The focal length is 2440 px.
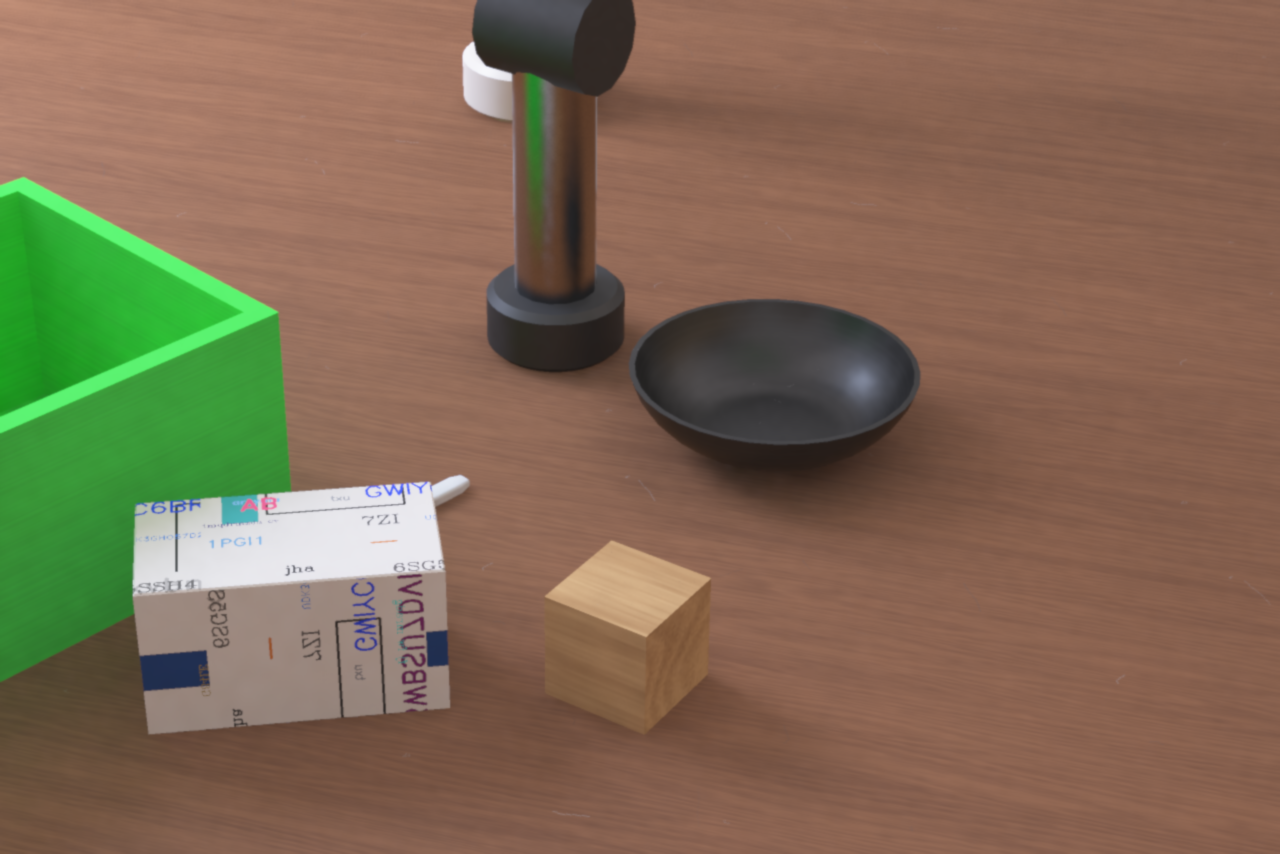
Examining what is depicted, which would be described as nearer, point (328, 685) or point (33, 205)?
point (328, 685)

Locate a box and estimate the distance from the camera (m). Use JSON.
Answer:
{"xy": [290, 607], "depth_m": 1.013}

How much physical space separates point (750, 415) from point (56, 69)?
25.03 inches

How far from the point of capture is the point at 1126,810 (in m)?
1.002

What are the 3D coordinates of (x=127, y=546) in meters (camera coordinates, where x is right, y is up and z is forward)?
(-0.229, -0.054, 1.091)

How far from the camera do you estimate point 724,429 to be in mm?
1247

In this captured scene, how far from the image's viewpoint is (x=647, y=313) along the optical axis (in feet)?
4.463

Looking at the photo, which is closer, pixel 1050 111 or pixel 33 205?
pixel 33 205

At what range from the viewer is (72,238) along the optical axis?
1190 millimetres

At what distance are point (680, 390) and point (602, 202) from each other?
248 millimetres

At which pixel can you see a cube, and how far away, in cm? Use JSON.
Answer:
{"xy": [627, 636], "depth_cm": 101.9}

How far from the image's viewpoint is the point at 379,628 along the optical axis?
1025mm

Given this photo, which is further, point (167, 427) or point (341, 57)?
point (341, 57)

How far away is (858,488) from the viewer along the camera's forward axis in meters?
1.209

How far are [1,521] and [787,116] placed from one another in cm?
71.2

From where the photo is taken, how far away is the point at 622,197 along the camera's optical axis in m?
1.486

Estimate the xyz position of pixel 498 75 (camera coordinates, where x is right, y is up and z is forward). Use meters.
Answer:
(-0.091, 0.225, 1.561)

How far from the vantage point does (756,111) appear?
1598 millimetres

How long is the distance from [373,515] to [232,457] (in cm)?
10.3
